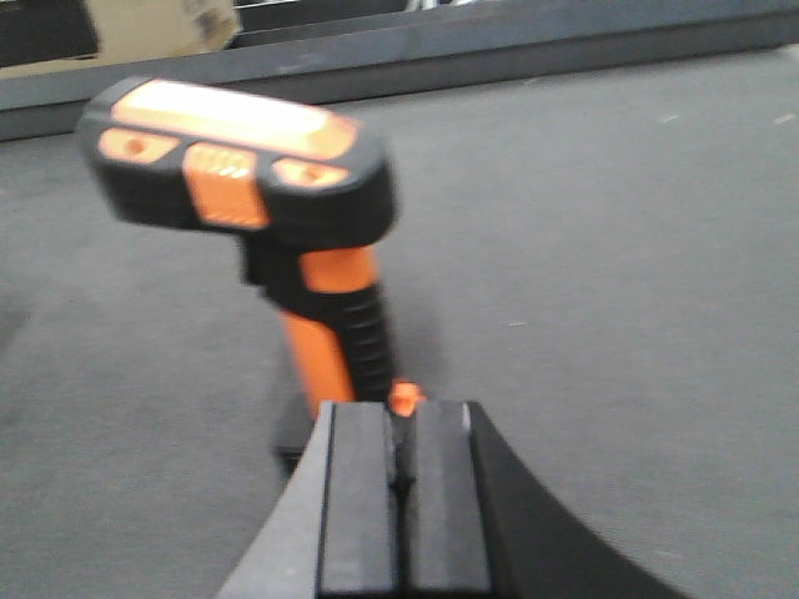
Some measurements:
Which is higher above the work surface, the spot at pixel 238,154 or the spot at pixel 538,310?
spot at pixel 238,154
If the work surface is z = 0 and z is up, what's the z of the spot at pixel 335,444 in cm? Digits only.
16.6
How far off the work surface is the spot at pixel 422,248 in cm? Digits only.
0.0
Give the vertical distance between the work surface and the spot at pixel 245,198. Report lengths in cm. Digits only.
15.7
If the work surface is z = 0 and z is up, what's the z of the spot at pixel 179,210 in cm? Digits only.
15.5
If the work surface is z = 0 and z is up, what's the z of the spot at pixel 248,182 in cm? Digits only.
16.2
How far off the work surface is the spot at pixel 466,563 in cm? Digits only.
16.5
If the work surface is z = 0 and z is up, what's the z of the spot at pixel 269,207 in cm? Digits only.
15.2
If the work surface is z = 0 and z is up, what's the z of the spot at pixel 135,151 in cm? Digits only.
17.4
